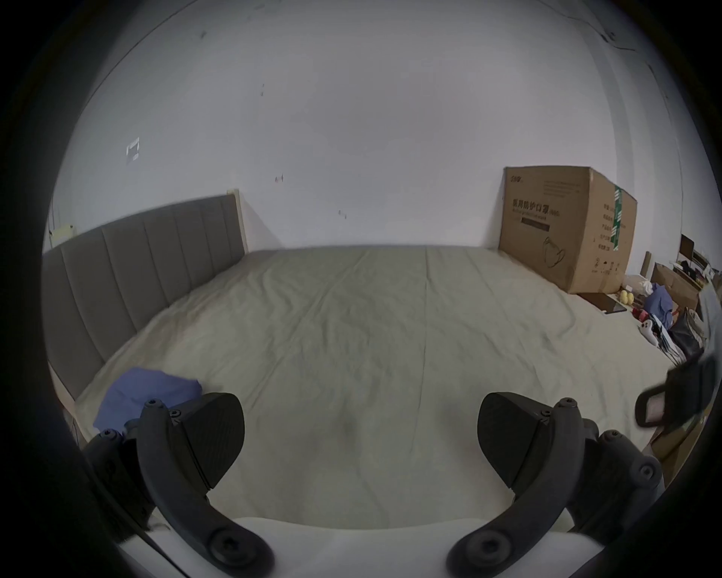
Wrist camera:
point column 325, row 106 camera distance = 802 mm
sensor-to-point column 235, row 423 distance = 71 mm
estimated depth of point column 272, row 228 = 1084 mm
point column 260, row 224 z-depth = 1074 mm
